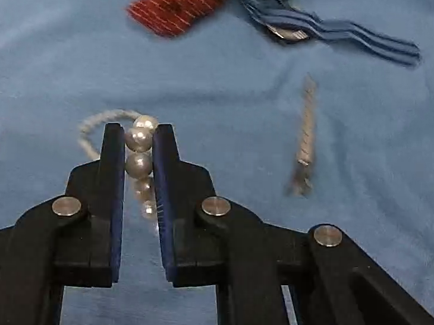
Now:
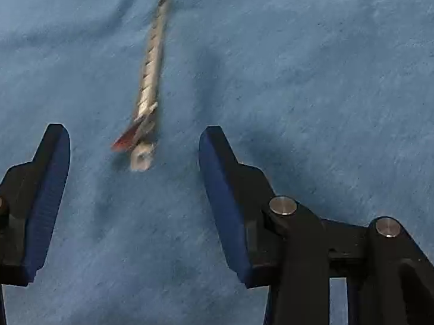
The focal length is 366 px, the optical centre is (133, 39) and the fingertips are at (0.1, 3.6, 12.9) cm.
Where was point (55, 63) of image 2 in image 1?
[232, 119]
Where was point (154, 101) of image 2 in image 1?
[312, 153]
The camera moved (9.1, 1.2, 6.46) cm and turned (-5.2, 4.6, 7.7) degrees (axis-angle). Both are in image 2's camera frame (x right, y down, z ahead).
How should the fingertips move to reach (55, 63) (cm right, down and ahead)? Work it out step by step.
Same point in image 1: (232, 119)
Lens distortion: small
Without the rotation = (232, 119) rotated by (5.2, -4.6, -7.7) degrees = (207, 72)
Parallax in x = 207 − 55 = 152 px
Pixels from centre = 207 − 133 = 74 px
Depth = (focal length × move right − pixels from centre × move ahead) / parallax = (366 × 9.1 − 74 × 6.46) / 152 = (3330.6 − 478.04) / 152 = 2852.56 / 152 = 18.8 cm
Right of the camera = (x − centre x) × depth / focal length = (55 − 133) × 18.8 / 366 = -4.0 cm
Down from the camera = (y − centre y) × depth / focal length = (63 − 39) × 18.8 / 366 = 1.2 cm
Offset = (right, down, depth) − fingertips = (-4.0, 1.2, 18.8) − (0.1, 3.6, 12.9) = (-4.1, -2.4, 5.9) cm
Is that point where the fingertips would close? no
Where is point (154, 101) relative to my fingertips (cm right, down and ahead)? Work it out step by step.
Same point in image 1: (312, 153)
Lens distortion: too large to triangulate
Depth ≈ 15.0 cm
Right of the camera = (x − centre x) × depth / focal length = (154 − 133) × 15.0 / 366 = 0.9 cm
Down from the camera = (y − centre y) × depth / focal length = (101 − 39) × 15.0 / 366 = 2.5 cm
Offset = (right, down, depth) − fingertips = (0.9, 2.5, 15.0) − (0.1, 3.6, 12.9) = (0.8, -1.1, 2.1) cm
Is that point where the fingertips would close? no
